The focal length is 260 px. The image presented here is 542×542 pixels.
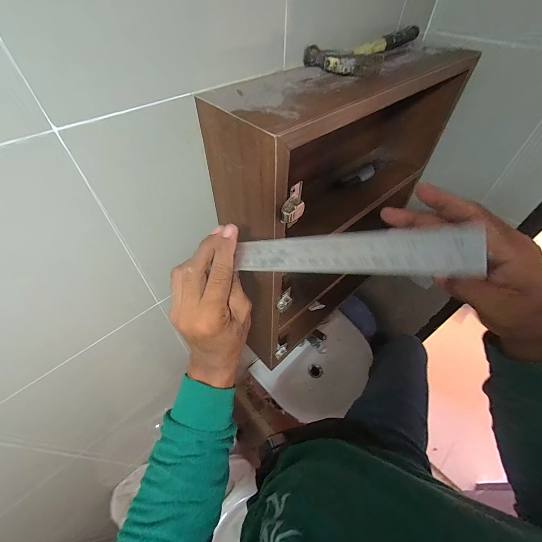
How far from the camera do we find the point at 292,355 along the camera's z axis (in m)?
1.077

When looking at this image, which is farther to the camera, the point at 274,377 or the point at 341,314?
the point at 341,314

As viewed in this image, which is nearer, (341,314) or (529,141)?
(529,141)

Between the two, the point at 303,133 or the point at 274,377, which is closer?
the point at 303,133

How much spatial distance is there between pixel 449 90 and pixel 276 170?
0.429 meters

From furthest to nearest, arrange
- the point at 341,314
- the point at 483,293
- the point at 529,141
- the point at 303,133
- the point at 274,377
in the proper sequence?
the point at 341,314 > the point at 274,377 > the point at 529,141 > the point at 303,133 > the point at 483,293

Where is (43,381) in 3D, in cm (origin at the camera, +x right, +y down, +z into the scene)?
(-40.0, 19.5, 46.3)

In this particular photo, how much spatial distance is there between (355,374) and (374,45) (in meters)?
1.092

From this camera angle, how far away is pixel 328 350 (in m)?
1.141

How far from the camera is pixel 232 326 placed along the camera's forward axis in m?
0.268

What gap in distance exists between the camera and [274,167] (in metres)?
0.270

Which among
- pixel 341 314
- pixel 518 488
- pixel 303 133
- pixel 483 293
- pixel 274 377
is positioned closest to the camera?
pixel 483 293

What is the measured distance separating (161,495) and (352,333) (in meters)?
0.989

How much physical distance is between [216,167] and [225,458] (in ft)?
1.184

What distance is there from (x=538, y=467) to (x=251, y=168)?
444 mm

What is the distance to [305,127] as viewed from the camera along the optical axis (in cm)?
26.5

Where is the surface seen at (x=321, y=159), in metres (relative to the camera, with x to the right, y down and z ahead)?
(0.103, -0.230, 0.542)

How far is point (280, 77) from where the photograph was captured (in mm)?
344

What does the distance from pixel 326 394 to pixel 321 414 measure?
8.1 centimetres

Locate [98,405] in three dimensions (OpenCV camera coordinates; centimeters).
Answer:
(-38.2, 29.8, 58.3)

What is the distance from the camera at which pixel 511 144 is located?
564mm

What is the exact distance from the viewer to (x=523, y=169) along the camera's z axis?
55.1cm

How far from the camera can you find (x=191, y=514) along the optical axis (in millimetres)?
256
